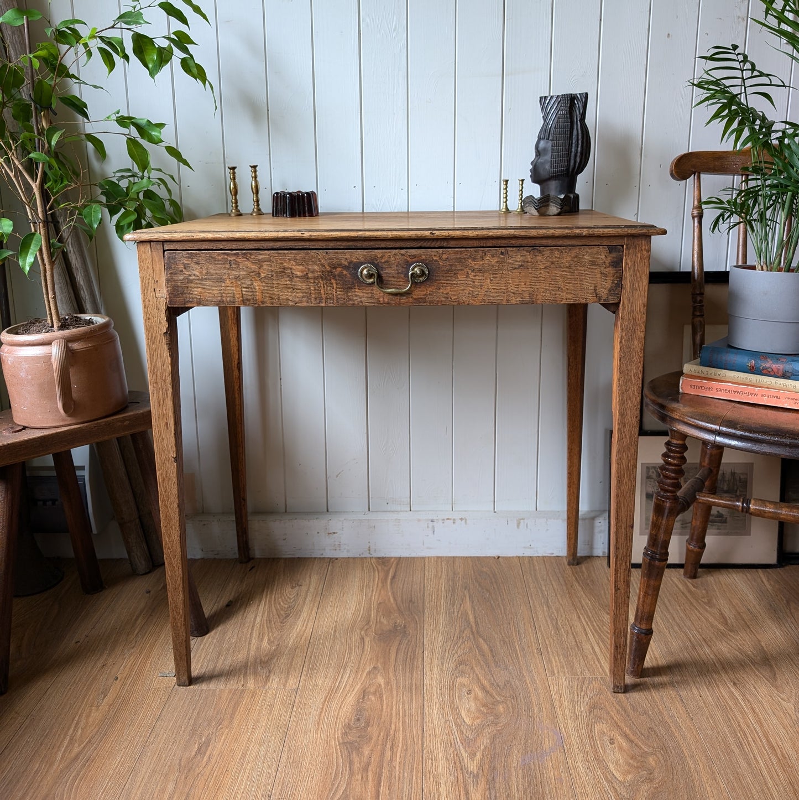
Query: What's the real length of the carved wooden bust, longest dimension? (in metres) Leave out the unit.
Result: 0.21
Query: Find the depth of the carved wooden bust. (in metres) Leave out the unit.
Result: 2.03
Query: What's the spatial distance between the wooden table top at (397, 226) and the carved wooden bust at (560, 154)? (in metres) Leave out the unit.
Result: 0.40
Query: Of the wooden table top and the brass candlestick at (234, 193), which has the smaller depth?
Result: wooden table top
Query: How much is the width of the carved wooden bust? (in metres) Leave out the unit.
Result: 0.09
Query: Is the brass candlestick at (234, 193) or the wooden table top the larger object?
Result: wooden table top
